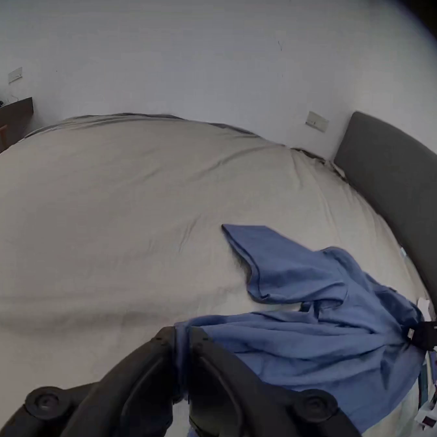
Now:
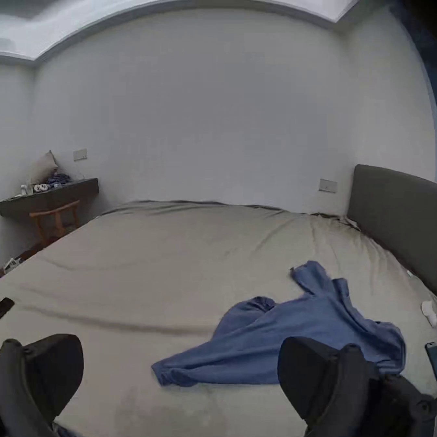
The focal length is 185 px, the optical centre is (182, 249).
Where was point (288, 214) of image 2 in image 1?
[261, 140]
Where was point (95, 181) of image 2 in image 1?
[29, 100]
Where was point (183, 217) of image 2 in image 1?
[120, 128]
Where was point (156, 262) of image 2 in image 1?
[46, 187]
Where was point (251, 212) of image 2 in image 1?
[214, 130]
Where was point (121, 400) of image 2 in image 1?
out of view
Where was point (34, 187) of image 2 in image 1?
out of view
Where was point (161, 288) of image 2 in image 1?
[29, 231]
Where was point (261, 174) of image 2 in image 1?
[235, 89]
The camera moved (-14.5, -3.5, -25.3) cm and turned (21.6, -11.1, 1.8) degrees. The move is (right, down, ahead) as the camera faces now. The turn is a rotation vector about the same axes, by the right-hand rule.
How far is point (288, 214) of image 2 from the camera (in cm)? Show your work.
Match in image 1: (261, 140)
Lens distortion: too large to triangulate
Estimated depth ≈ 122.5 cm
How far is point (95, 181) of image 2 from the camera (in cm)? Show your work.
Match in image 1: (29, 100)
Lens distortion: too large to triangulate
Estimated depth ≈ 152.2 cm
